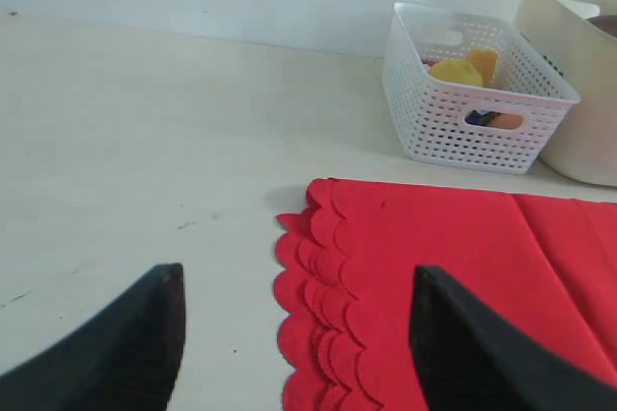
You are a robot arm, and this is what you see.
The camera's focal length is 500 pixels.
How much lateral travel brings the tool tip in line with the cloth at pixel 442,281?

1.1 inches right, approximately.

